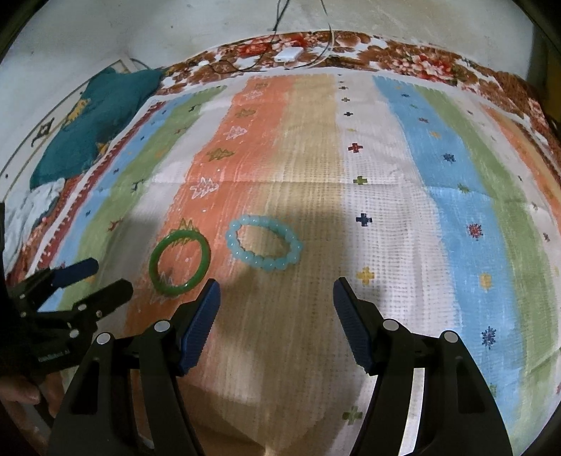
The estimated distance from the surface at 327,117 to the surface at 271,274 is 27.2 cm.
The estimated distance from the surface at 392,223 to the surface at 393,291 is 6.8 cm.
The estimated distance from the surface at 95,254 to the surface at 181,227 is 16.0 cm.
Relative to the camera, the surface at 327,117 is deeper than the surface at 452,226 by 14.3 cm.
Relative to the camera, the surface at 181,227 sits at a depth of 23.3 cm.
